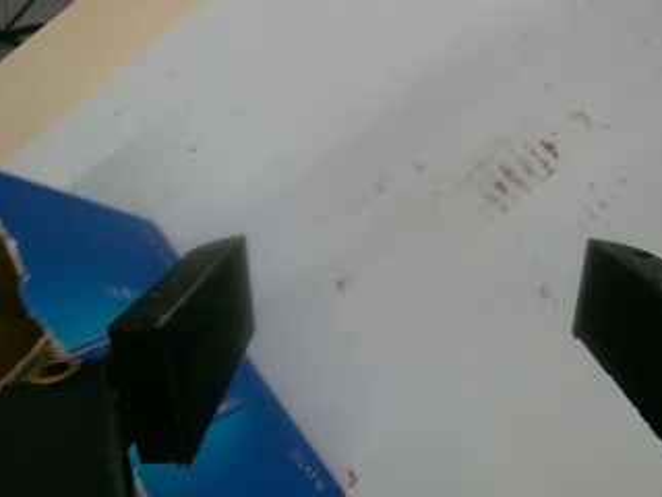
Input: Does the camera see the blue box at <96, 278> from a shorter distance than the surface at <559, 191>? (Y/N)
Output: Y
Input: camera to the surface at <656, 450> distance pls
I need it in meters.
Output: 0.280 m
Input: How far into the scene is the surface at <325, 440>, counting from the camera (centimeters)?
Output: 31.5 cm
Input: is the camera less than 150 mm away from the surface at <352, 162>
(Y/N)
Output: N
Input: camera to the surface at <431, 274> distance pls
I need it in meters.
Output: 0.314 m
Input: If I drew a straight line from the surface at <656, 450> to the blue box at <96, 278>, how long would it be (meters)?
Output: 0.356 m
